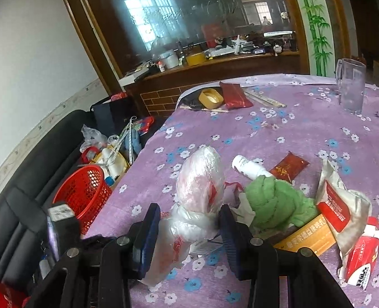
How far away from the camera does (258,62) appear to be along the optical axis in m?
0.70

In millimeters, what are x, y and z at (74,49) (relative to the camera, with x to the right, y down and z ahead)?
(-1099, -1031, 1155)

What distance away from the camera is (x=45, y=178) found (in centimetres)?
88.2

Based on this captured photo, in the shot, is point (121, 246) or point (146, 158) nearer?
point (121, 246)

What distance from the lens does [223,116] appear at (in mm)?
486

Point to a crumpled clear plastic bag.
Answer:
(199, 191)

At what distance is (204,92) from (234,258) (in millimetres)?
527

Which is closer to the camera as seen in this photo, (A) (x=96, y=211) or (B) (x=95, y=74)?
(A) (x=96, y=211)

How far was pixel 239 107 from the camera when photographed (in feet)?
1.63

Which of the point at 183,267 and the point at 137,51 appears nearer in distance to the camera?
the point at 183,267

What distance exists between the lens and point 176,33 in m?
0.92

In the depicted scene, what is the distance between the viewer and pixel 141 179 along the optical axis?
1.278 ft

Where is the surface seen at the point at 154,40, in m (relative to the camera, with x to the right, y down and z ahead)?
(-0.252, -0.820, 1.028)

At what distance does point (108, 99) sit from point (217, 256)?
56.88 inches

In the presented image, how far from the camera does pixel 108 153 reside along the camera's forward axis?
3.244 ft

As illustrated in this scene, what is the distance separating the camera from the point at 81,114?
116.3 cm

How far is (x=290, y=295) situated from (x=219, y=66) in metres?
0.91

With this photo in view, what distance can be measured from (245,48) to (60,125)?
1369mm
